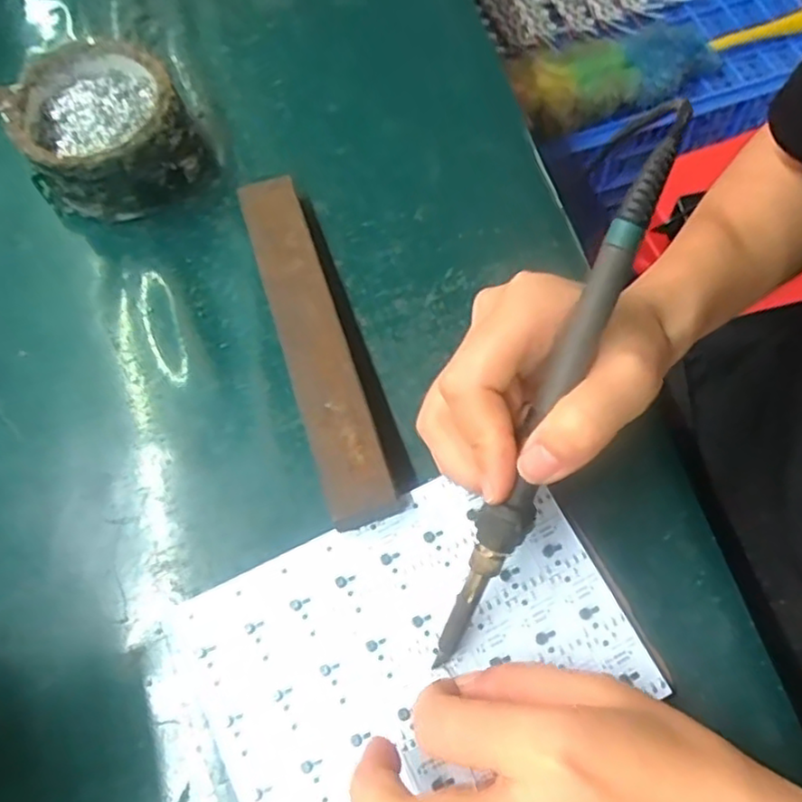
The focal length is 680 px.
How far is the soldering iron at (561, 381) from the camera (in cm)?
24.2
